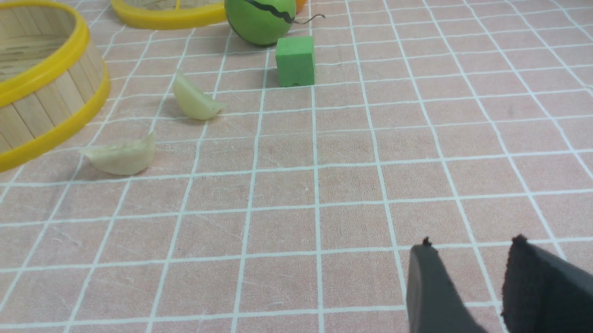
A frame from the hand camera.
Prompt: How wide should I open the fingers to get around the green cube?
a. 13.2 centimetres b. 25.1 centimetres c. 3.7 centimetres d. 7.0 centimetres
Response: c. 3.7 centimetres

